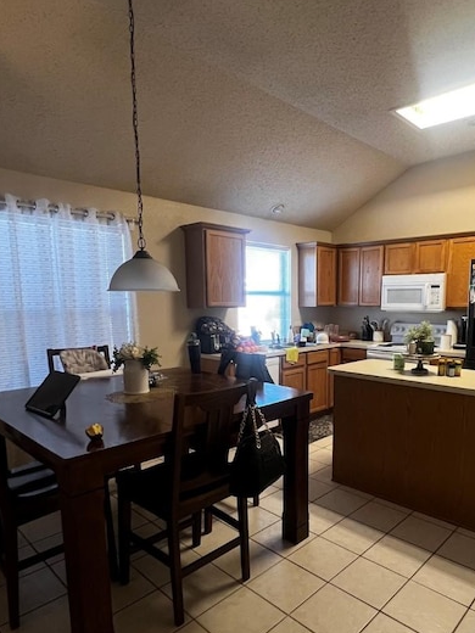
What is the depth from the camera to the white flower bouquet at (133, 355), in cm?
250.4
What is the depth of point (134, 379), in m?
2.518
